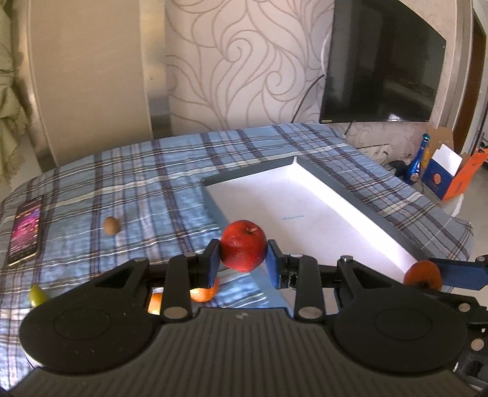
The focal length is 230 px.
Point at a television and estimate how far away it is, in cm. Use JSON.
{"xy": [387, 55], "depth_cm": 59.9}
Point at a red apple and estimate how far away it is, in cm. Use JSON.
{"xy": [243, 242], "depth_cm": 13.5}
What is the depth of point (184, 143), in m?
0.454
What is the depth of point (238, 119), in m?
0.655
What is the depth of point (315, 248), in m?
0.267
